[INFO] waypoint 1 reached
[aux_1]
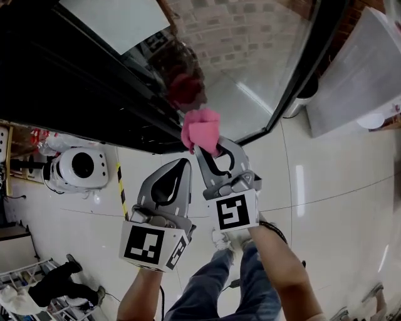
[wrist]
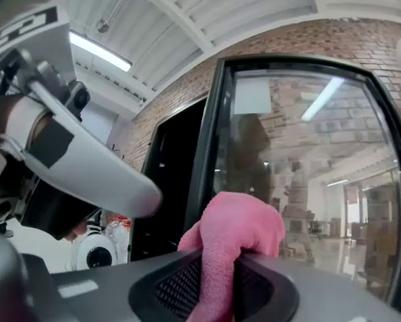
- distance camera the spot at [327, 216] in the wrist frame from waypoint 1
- 115mm
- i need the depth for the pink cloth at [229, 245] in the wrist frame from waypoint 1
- 75mm
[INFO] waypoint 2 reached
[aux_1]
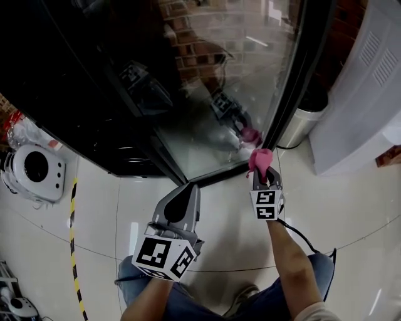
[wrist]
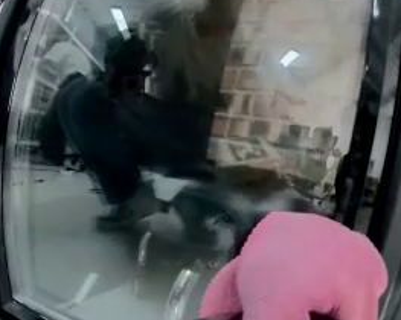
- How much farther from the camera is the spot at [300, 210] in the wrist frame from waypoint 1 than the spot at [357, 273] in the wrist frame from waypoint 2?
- 60mm
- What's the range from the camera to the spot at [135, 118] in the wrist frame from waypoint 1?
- 2719mm
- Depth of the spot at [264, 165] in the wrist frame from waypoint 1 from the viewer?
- 182mm
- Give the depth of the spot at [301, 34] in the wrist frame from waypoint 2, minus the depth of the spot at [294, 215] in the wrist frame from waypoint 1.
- 24mm
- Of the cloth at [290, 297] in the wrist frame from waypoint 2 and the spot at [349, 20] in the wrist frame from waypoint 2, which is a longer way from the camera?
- the spot at [349, 20] in the wrist frame from waypoint 2
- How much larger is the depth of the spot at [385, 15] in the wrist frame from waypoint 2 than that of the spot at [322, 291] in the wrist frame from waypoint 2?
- 50mm
